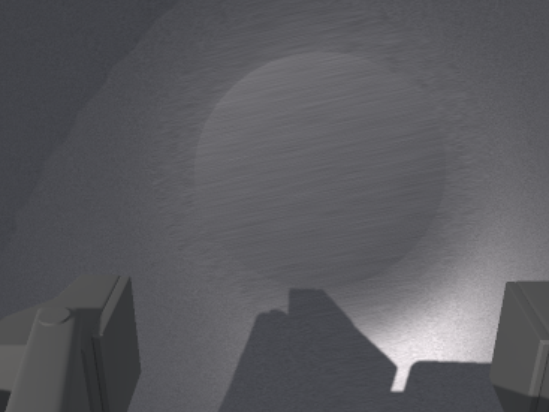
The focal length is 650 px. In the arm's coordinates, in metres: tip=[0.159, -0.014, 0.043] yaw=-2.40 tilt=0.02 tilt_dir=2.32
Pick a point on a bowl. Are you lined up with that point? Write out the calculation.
Bowl: at (328, 137)
Going straight down, the gripper lands at: (310, 185)
Offset right in the picture ~ 0.004 m
Offset up in the picture ~ 0.015 m
Picture right, in the arm's axes = (cos(yaw), sin(yaw)) = (cos(-2.40), sin(-2.40)) = (-0.737, -0.675)
Picture up, in the arm's axes = (-sin(yaw), cos(yaw)) = (0.675, -0.737)
Move = offset right * picture right + offset up * picture up = 0.004 * (-0.737, -0.675) + 0.015 * (0.675, -0.737) = (0.007, -0.014) m
New position = tip + move = (0.159, -0.014) + (0.007, -0.014) = (0.166, -0.028) m
Length of the move = sqrt(0.007**2 + (-0.014)**2) = 0.016 m
Lined up (within 0.02 m)? 0.016 < 0.02, so yes
